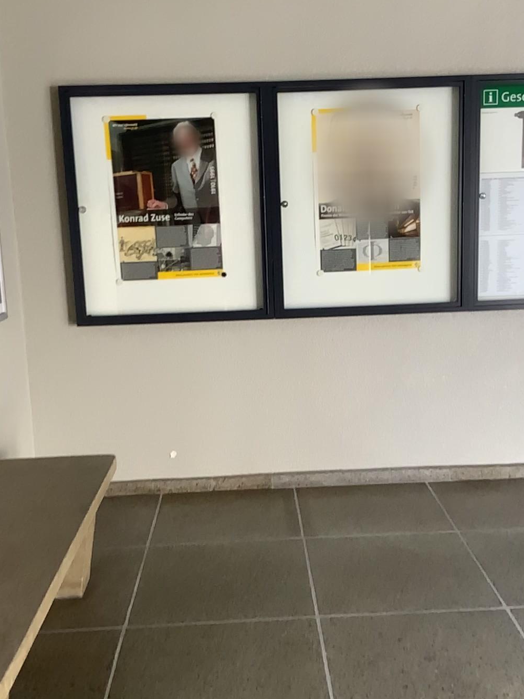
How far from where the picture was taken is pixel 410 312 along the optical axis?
165 inches

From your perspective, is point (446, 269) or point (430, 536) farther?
point (446, 269)

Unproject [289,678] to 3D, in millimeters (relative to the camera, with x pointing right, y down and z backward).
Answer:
(83, 1016, -2602)

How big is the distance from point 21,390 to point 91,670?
169 centimetres

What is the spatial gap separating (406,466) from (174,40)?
7.82 ft

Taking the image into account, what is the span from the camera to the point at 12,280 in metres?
3.93

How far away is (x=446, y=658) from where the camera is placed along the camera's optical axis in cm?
267

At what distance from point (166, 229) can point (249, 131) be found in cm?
62

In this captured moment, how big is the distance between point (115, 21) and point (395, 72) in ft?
4.36

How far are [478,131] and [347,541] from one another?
2.04 metres

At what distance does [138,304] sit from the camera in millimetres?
4147

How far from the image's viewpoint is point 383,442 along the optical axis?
14.2ft

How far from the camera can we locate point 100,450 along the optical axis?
424 centimetres

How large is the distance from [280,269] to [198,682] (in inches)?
83.2

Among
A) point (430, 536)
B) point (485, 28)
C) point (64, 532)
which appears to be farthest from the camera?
point (485, 28)

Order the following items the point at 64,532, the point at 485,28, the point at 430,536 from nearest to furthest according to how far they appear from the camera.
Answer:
the point at 64,532
the point at 430,536
the point at 485,28

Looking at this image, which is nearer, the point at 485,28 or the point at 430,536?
the point at 430,536

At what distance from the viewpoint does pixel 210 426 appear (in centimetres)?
428

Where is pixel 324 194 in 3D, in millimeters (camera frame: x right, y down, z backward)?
(302, -752, -4067)

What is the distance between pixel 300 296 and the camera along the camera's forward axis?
4.16 meters

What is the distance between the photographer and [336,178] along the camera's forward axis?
406cm

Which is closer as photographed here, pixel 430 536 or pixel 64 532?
pixel 64 532

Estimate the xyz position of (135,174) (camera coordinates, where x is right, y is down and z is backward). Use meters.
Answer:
(-0.60, -0.83, -4.03)
